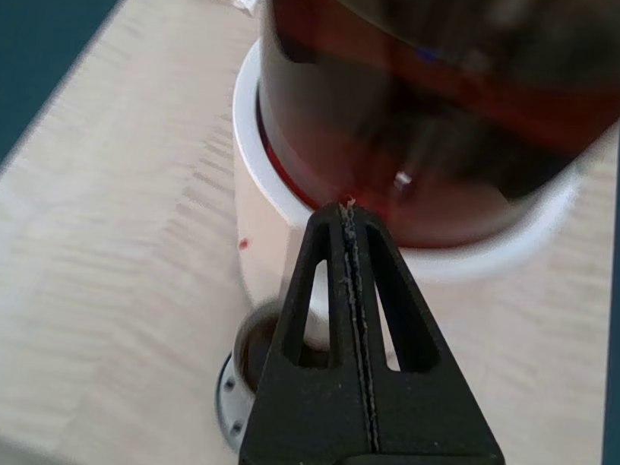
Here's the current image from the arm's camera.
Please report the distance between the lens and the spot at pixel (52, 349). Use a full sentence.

The spot at pixel (52, 349) appears at a camera distance of 437 mm.

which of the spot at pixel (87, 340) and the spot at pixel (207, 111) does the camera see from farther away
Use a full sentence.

Of the pair the spot at pixel (87, 340) and the spot at pixel (207, 111), the one farther out is the spot at pixel (207, 111).

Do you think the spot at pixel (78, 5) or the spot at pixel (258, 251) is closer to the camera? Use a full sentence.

Of the spot at pixel (78, 5) and the spot at pixel (258, 251), the camera is closer to the spot at pixel (258, 251).

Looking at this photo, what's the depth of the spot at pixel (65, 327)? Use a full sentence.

The z-distance from the camera to the spot at pixel (65, 327) is 447 mm.

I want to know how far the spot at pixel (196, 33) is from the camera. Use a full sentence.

The spot at pixel (196, 33) is at a depth of 616 mm.

